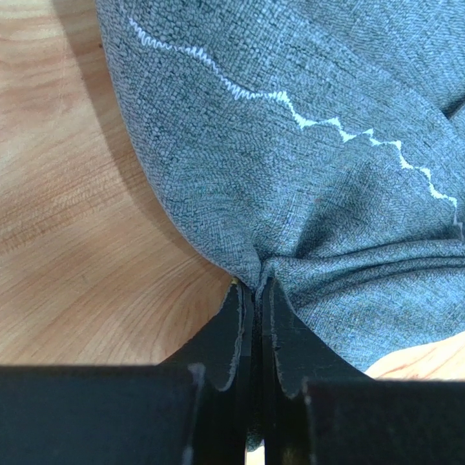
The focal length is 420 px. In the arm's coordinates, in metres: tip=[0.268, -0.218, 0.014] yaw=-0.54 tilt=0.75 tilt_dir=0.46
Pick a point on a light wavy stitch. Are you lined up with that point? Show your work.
Light wavy stitch: at (196, 52)
Where the gripper would land if lowered vertically: (248, 282)
Offset right in the image ≈ -0.026 m
Offset up in the image ≈ 0.074 m
Image right, in the arm's axes = (cos(yaw), sin(yaw)) = (cos(-0.54), sin(-0.54)) = (0.858, -0.514)
Image up, in the arm's axes = (-sin(yaw), cos(yaw)) = (0.514, 0.858)
Move = offset right × image right + offset up × image up = -0.026 × (0.858, -0.514) + 0.074 × (0.514, 0.858) = (0.016, 0.077) m
Goal = tip + move = (0.268, -0.218) + (0.016, 0.077) = (0.284, -0.141) m
Length of the move = √(0.016² + 0.077²) = 0.079 m
Lined up (within 0.02 m)? 0.079 ≥ 0.02, so no
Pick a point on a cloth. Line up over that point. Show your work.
Cloth: at (360, 130)
Where the gripper would land if lowered vertically: (248, 282)
Offset right in the image ≈ 0.038 m
Offset up in the image ≈ 0.055 m
Image right, in the arm's axes = (cos(yaw), sin(yaw)) = (cos(-0.54), sin(-0.54)) = (0.858, -0.514)
Image up, in the arm's axes = (-sin(yaw), cos(yaw)) = (0.514, 0.858)
Move = offset right × image right + offset up × image up = 0.038 × (0.858, -0.514) + 0.055 × (0.514, 0.858) = (0.061, 0.028) m
Goal = tip + move = (0.268, -0.218) + (0.061, 0.028) = (0.329, -0.190) m
Length of the move = √(0.061² + 0.028²) = 0.067 m
Lined up before moving (within 0.02 m)? 0.067 ≥ 0.02, so no
